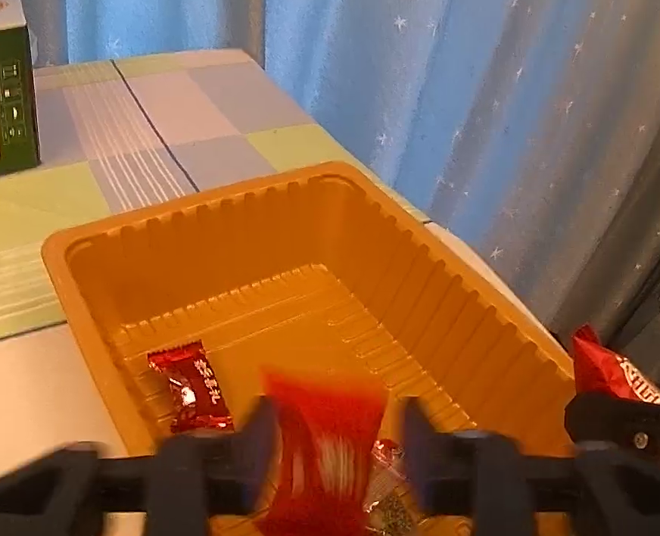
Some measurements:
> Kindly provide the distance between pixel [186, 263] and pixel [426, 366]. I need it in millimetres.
about 160 millimetres
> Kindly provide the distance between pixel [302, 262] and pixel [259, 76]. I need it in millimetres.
about 334 millimetres
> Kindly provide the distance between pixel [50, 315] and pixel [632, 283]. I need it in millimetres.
about 1263 millimetres
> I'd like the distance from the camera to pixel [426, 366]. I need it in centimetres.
about 34.5 centimetres
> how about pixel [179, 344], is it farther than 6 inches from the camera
yes
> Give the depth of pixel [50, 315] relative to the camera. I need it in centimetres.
about 32.3 centimetres
